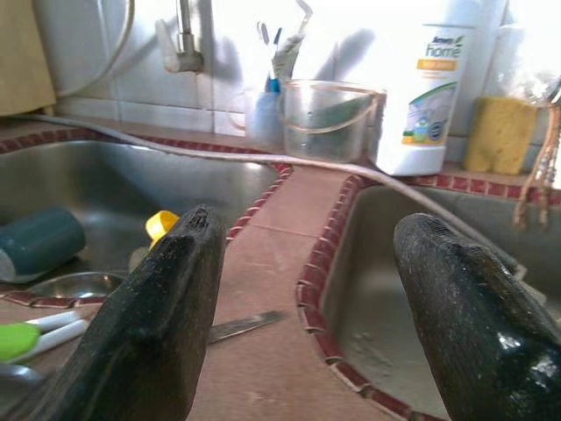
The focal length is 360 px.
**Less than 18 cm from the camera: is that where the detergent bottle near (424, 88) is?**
Nope.

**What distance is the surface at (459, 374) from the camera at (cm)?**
The surface at (459, 374) sits about 6.6 cm away.

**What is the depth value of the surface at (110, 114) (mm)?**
It's roughly 638 mm from the lens.

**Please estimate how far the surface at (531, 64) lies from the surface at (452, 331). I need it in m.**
0.404 m or so.

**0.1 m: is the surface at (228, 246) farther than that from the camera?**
Yep.

